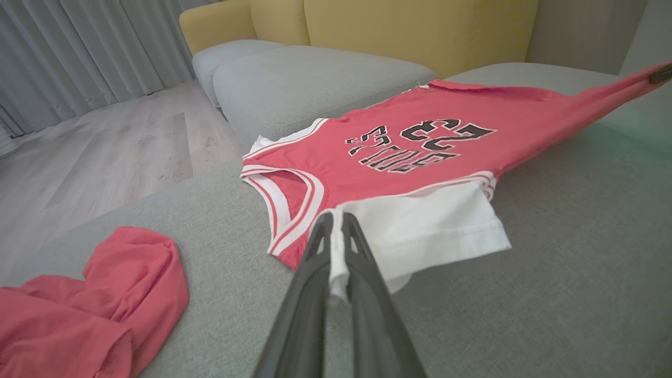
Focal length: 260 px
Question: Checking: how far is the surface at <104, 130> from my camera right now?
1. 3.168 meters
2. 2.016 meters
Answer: 2

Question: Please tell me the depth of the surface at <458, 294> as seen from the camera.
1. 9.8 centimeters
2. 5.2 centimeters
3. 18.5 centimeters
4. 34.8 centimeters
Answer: 3

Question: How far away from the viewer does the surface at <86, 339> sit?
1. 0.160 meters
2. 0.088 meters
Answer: 1

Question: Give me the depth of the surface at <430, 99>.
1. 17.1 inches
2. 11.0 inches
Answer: 1

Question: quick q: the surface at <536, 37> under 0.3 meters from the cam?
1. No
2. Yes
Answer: 1

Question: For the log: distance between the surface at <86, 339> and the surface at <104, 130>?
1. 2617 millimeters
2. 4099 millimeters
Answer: 1

